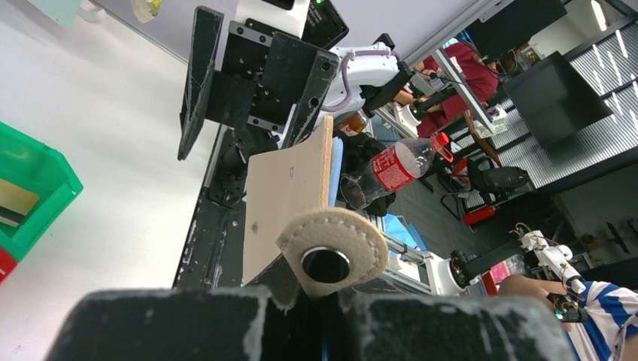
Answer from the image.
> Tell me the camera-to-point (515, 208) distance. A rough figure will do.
Depth: 409 cm.
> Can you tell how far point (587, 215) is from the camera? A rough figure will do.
It's roughly 379 cm from the lens.
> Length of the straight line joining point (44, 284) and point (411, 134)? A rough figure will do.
Roughly 145 cm.
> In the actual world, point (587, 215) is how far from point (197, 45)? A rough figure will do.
About 478 cm, straight-line.
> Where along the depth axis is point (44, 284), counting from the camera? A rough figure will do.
40 cm, roughly.
